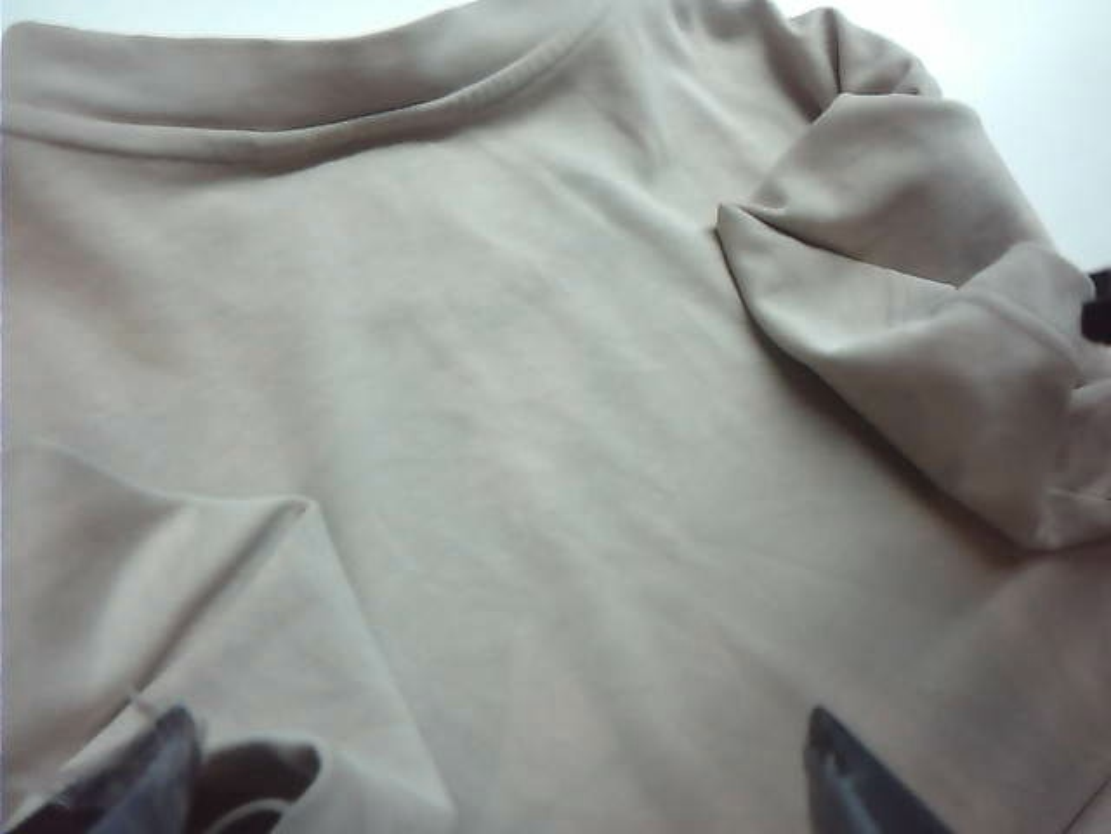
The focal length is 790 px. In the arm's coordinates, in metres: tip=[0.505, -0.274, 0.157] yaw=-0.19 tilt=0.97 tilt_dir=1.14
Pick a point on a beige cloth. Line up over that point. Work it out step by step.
Beige cloth: at (419, 464)
Going straight down, the gripper lands at: (386, 750)
Offset right in the picture ≈ 0.000 m
Offset up in the picture ≈ 0.066 m
Picture right, in the arm's axes = (cos(yaw), sin(yaw)) = (cos(-0.19), sin(-0.19)) = (0.982, -0.189)
Picture up, in the arm's axes = (-sin(yaw), cos(yaw)) = (0.189, 0.982)
Move = offset right × picture right + offset up × picture up = 0.000 × (0.982, -0.189) + 0.066 × (0.189, 0.982) = (0.012, 0.065) m
Target = tip + move = (0.505, -0.274) + (0.012, 0.065) = (0.517, -0.209) m
Distance to move = √(0.012² + 0.065²) = 0.066 m
Lined up before moving (within 0.02 m)? 0.066 ≥ 0.02, so no
